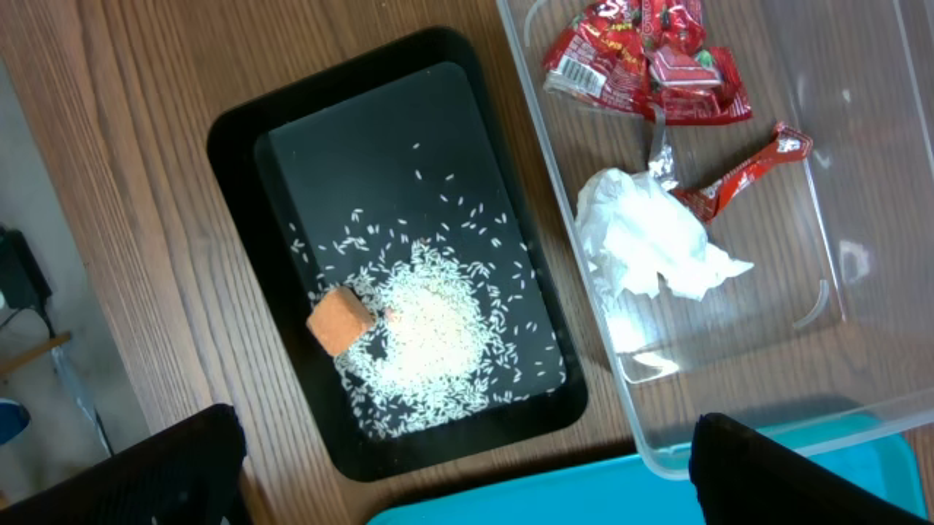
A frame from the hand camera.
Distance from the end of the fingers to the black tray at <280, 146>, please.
Looks like 30.3 cm.
